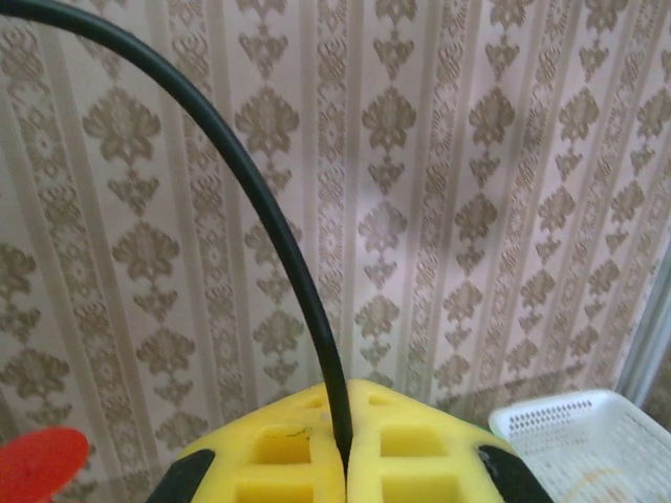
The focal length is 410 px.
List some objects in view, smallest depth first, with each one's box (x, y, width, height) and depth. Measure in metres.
red plastic object: [0, 428, 89, 75]; 0.308 m
white plastic basket: [489, 390, 182, 113]; 0.716 m

